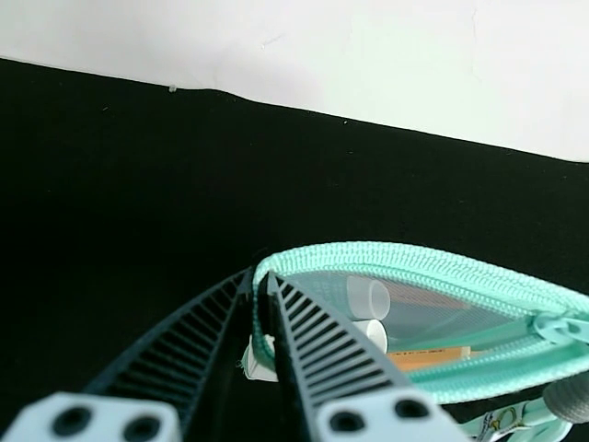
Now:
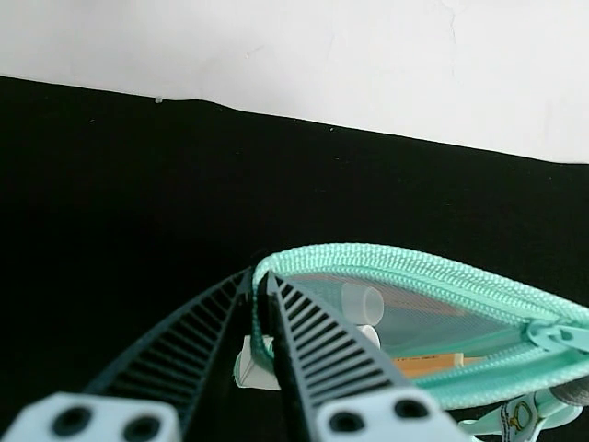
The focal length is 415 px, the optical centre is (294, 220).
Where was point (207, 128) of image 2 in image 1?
[221, 118]
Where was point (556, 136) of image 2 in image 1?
[570, 135]
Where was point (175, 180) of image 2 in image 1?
[188, 170]
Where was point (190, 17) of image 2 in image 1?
[207, 6]
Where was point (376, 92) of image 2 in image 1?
[391, 86]
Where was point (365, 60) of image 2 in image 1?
[381, 54]
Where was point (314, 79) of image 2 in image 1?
[329, 72]
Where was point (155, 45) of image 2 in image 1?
[171, 34]
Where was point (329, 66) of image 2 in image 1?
[344, 59]
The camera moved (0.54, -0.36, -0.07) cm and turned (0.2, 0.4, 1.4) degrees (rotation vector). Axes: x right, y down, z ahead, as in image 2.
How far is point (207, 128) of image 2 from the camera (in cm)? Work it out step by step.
In image 1: (221, 118)
Lens distortion: small
With the camera's turn undone = (221, 118) rotated by (-0.2, -0.4, -1.4) degrees = (216, 121)
Shift in x = 216 − 207 = 9 px, too small to triangulate
Depth by eye ≈ 26.1 cm
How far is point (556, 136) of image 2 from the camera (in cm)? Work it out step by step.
In image 1: (570, 135)
Lens distortion: small
With the camera's turn undone = (570, 135) rotated by (-0.2, -0.4, -1.4) degrees = (564, 130)
Shift in x = 564 − 556 = 8 px, too small to triangulate
Depth by eye ≈ 30.1 cm
